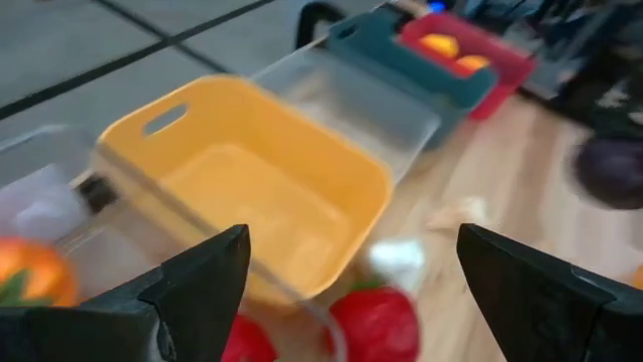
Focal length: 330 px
nearest to tool tip (the orange tomato at [38, 283] vs the round red toy tomato at [374, 313]): the round red toy tomato
